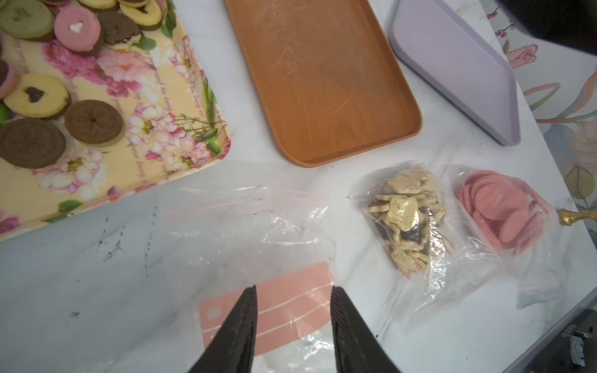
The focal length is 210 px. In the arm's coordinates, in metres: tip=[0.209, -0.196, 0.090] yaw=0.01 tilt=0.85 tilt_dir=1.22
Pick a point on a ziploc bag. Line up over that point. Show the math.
Ziploc bag: pixel (245, 237)
Going straight down, the gripper lands at: (257, 280)
Error right in the image ≈ -0.012 m
Error up in the image ≈ 0.031 m
Image right, in the arm's axes = (cos(yaw), sin(yaw)) = (cos(0.01), sin(0.01)) = (1.000, 0.010)
Image up, in the arm's axes = (-sin(yaw), cos(yaw)) = (-0.010, 1.000)
Move = error right · image right + error up · image up = -0.012 · (1.000, 0.010) + 0.031 · (-0.010, 1.000) = (-0.012, 0.031) m
Target = tip + move = (0.209, -0.196) + (-0.012, 0.031) = (0.197, -0.165) m
Distance to move = √((-0.012)² + 0.031²) = 0.033 m
Lined up already (within 0.02 m)? 0.033 ≥ 0.02, so no
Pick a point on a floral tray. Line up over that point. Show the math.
Floral tray: pixel (150, 80)
Going straight down, the gripper lands at: (257, 280)
Error right in the image ≈ -0.100 m
Error up in the image ≈ 0.149 m
Image right, in the arm's axes = (cos(yaw), sin(yaw)) = (cos(0.01), sin(0.01)) = (1.000, 0.010)
Image up, in the arm's axes = (-sin(yaw), cos(yaw)) = (-0.010, 1.000)
Move = error right · image right + error up · image up = -0.100 · (1.000, 0.010) + 0.149 · (-0.010, 1.000) = (-0.101, 0.148) m
Target = tip + move = (0.209, -0.196) + (-0.101, 0.148) = (0.108, -0.048) m
Distance to move = √((-0.101)² + 0.148²) = 0.179 m
Lined up already (within 0.02 m)? 0.179 ≥ 0.02, so no
